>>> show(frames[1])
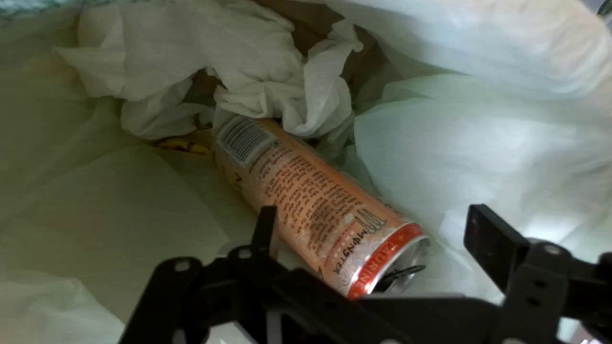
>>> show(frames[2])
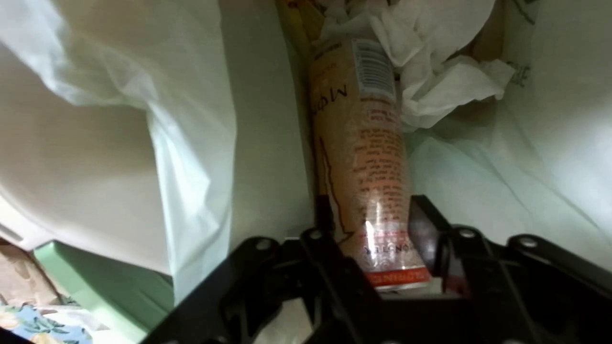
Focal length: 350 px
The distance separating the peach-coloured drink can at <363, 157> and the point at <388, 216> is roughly 2.7 centimeters.
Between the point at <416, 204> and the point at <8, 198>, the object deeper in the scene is the point at <416, 204>.
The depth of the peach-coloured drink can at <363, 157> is 15.0 centimeters.
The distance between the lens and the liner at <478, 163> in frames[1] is 17.2 centimeters.
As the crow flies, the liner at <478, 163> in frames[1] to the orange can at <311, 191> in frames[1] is 8.4 centimeters.
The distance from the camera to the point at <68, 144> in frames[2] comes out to 9.0 centimeters.
